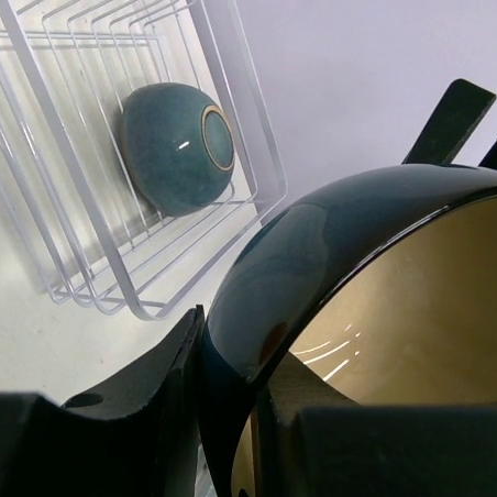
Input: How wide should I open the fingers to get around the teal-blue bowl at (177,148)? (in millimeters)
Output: About 117 mm
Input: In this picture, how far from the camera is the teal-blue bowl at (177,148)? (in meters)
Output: About 0.405 m
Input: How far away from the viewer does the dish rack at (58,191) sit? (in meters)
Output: About 0.363 m
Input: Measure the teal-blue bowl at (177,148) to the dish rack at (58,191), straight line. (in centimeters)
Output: About 11.4 cm
